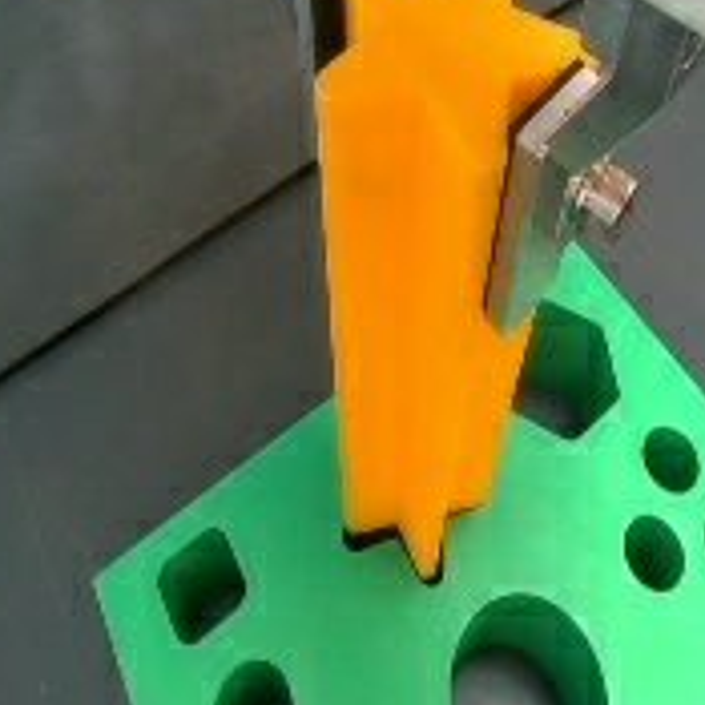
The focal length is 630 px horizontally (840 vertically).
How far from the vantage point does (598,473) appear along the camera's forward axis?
24.1 centimetres

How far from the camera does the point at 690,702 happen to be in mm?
205

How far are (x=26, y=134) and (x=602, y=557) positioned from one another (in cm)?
30.1

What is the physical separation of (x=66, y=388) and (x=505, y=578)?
0.230 metres

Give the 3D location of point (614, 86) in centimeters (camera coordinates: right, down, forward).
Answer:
(4.2, -3.2, 9.8)

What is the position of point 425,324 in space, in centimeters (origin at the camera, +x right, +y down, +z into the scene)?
(1.7, -0.5, 14.7)

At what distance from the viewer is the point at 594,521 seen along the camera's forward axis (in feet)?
0.765

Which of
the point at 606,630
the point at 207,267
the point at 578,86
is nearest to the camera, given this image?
the point at 578,86

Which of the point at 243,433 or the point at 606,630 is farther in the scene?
the point at 243,433

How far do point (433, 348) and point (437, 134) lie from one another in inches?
1.70

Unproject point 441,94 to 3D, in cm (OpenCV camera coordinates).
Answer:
(1.6, -3.6, 11.5)

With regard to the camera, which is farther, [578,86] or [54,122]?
[54,122]

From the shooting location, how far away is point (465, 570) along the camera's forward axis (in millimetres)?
228

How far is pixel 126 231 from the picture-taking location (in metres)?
0.347

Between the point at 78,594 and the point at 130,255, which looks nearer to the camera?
the point at 78,594

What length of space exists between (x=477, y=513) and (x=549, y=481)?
3.0 cm

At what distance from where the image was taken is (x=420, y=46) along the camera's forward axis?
0.393ft

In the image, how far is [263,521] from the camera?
24.0 cm

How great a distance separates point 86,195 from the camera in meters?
0.335

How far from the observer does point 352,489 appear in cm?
20.1

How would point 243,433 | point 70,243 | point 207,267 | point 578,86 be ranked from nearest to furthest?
point 578,86 < point 243,433 < point 70,243 < point 207,267

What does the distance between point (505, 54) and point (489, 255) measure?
29 mm

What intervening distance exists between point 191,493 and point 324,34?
204 mm
